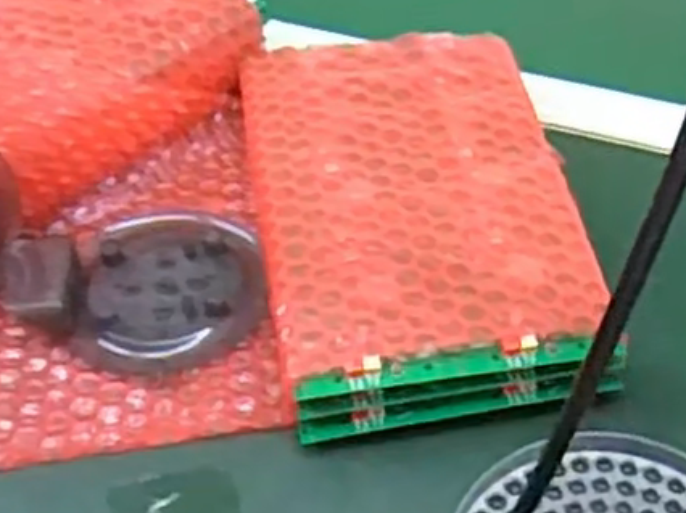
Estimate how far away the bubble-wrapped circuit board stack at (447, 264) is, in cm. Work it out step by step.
Edge pixels: (387, 39), (455, 420)
Real size ≈ 17.0 cm
Size in the image = sqrt((455 - 387)^2 + (420 - 39)^2) = 387 px
Focal length ≈ 1060 px
Depth = focal length * real size / size in the image = 1060 * 17.0 / 387 = 46.6 cm
